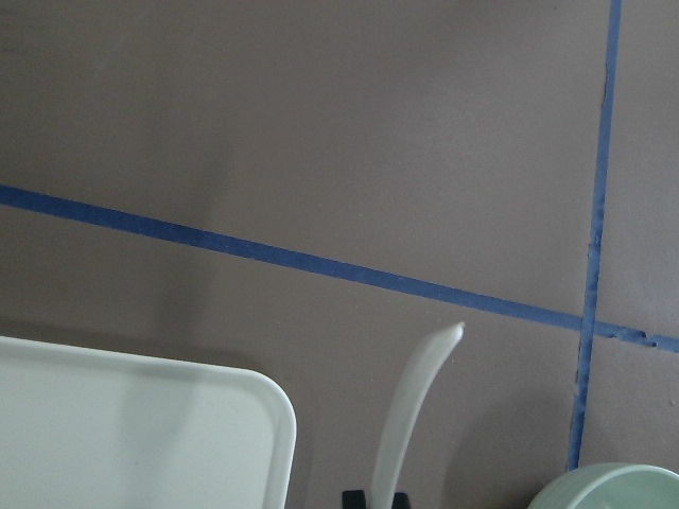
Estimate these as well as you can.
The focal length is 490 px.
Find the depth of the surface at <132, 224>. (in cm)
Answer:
26.7 cm or so.
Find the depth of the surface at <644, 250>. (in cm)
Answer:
35.9 cm or so.
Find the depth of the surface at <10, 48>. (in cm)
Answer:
26.0 cm or so.
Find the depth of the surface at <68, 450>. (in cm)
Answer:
24.5 cm or so.
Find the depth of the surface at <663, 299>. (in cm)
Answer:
35.9 cm or so.
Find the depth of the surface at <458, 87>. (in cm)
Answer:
33.1 cm or so.
